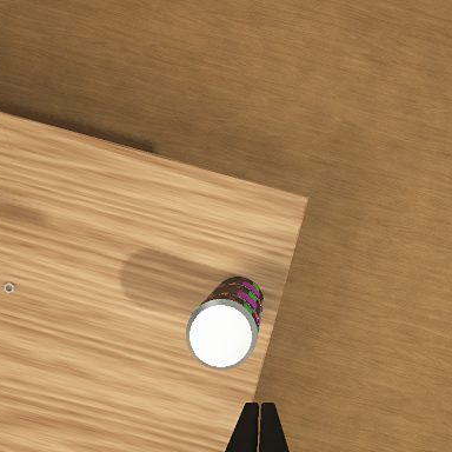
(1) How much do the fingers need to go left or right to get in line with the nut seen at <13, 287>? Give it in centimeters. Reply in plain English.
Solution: The side offset from the fingertips to the nut seen at <13, 287> works out to 26 centimeters left.
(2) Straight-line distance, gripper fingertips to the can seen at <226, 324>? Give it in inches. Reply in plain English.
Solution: The can seen at <226, 324> sits 7 inches from the gripper's fingertips.
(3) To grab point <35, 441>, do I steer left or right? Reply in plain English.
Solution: With respect to the fingers, point <35, 441> is located on the left.
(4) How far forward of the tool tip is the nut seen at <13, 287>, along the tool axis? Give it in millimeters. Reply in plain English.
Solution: Looking down the gripper's axis, the fingertips are behind the nut seen at <13, 287> by 297 millimeters.
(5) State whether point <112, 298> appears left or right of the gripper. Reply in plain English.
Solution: Relative to my fingers, point <112, 298> is on my left.
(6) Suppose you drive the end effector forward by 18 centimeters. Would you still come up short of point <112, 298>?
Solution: Yes.
